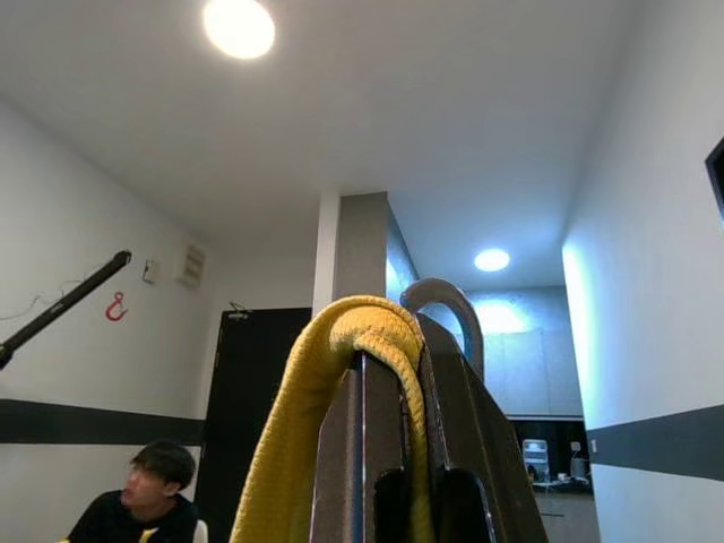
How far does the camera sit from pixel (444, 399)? About 7.2 cm.
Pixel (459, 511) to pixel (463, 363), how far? About 2.4 cm.
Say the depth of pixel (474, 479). About 6.3 cm.
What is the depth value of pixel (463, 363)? About 8.0 cm.
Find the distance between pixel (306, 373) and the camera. About 8.9 cm.
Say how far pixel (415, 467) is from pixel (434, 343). About 2.3 cm.
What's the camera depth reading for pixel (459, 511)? About 6.4 cm.
